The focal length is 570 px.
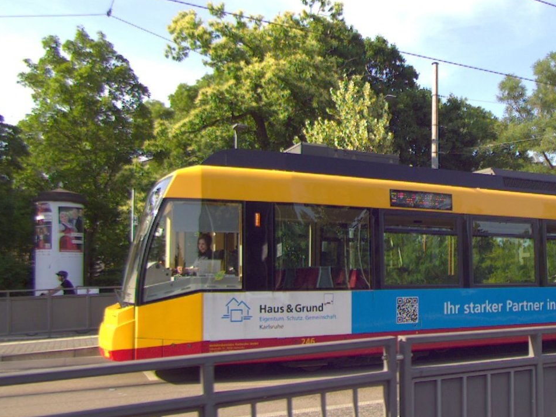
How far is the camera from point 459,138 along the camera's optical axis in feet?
116

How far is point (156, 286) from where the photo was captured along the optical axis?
8.34m

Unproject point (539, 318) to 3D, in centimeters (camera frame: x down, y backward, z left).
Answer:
(197, -1006, -491)

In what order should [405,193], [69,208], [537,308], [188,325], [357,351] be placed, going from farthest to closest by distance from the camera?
1. [69,208]
2. [537,308]
3. [405,193]
4. [357,351]
5. [188,325]

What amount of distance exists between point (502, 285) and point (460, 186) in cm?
190

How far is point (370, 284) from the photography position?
351 inches

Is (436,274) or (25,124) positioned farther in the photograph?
(25,124)

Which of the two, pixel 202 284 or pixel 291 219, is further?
pixel 291 219

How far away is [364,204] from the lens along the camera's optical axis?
30.0ft

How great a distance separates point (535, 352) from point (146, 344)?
669 centimetres

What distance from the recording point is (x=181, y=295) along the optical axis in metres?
8.22

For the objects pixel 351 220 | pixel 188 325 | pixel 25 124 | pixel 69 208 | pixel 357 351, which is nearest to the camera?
pixel 188 325

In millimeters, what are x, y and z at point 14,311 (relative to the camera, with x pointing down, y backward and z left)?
(2024, -12652, 5165)

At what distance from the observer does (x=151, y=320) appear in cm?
820

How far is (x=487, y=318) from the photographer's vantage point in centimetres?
963

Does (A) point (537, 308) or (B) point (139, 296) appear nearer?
(B) point (139, 296)

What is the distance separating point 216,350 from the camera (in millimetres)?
8218

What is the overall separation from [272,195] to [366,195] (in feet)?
5.05

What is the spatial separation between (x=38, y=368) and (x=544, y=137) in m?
25.6

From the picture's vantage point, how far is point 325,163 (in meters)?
9.13

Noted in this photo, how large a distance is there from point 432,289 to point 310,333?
2.29 meters

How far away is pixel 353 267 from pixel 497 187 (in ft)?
10.5

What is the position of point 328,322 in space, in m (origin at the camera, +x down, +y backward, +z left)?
(1.66, -8.65, -0.76)
